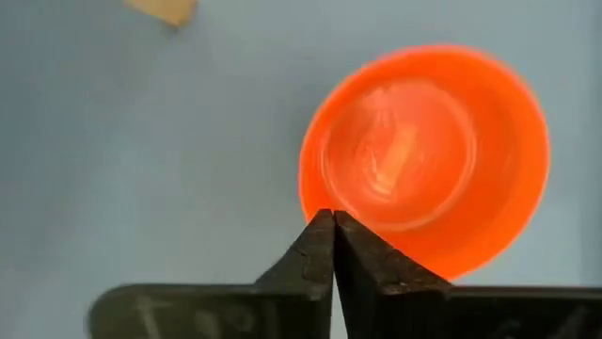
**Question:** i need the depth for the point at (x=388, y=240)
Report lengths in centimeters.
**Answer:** That's 17.5cm.

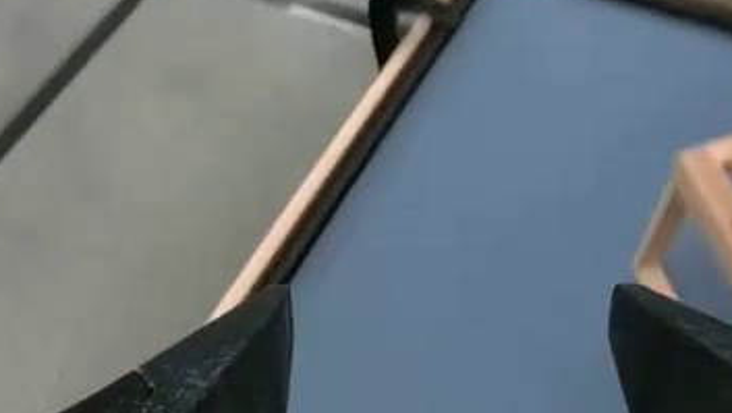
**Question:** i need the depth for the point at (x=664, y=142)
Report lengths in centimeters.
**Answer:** That's 61.4cm.

